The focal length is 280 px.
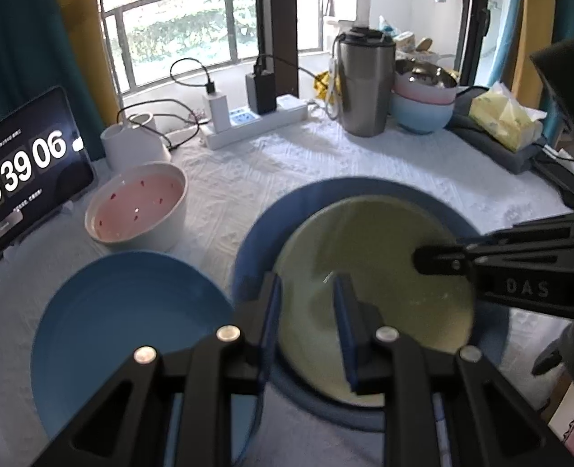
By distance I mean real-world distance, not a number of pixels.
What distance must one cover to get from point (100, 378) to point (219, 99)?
0.375 m

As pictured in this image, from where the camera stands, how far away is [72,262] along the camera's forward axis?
0.847ft

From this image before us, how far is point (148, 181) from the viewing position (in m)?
0.294

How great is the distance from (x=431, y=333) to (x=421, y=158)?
11.82 inches

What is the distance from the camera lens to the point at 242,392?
0.072 m

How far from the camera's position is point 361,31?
31.4 cm

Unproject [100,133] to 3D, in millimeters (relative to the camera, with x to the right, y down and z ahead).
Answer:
(-317, -159, 365)

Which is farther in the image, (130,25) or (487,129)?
(130,25)

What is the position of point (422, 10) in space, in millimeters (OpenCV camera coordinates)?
(1175, -1962, 1637)

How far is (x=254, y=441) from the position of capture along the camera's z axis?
0.501 feet

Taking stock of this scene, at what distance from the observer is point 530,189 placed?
297 mm

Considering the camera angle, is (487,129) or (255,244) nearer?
(255,244)

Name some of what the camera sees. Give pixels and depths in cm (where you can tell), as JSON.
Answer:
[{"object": "steel tumbler", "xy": [365, 84], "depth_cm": 34.3}, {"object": "power strip", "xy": [253, 120], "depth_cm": 41.7}, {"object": "white cup", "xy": [130, 138], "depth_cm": 34.5}, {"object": "pale yellow bowl", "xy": [379, 283], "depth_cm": 17.1}, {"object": "tablet clock", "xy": [23, 174]}, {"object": "light blue plate", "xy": [126, 328], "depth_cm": 19.8}]

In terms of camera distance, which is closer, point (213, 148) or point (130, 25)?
point (213, 148)

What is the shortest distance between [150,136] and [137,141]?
2.1cm

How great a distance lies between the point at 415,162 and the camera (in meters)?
0.355

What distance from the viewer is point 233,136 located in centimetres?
41.1

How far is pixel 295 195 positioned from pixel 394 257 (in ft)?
0.262
